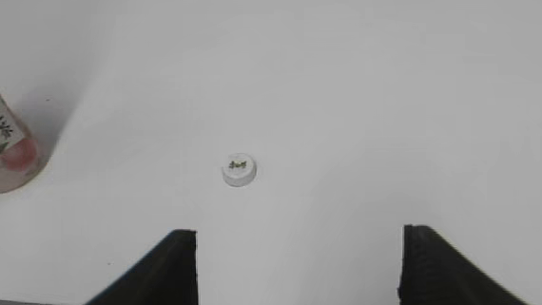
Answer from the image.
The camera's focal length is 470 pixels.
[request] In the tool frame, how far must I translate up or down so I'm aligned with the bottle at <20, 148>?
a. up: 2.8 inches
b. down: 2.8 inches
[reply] b. down: 2.8 inches
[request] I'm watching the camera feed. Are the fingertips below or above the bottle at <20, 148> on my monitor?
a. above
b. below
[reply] b. below
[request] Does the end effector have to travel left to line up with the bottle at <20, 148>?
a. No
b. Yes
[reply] b. Yes
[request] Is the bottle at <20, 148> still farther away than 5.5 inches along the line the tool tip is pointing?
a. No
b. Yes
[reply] b. Yes
